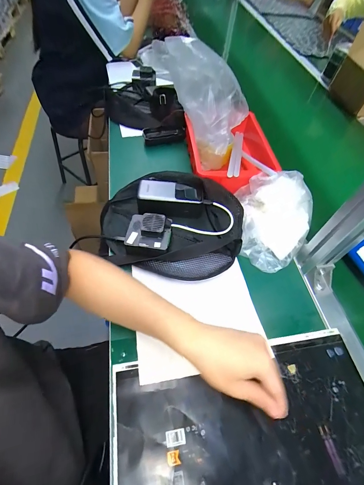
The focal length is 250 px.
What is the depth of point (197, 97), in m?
0.483
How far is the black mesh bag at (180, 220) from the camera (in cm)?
47.7
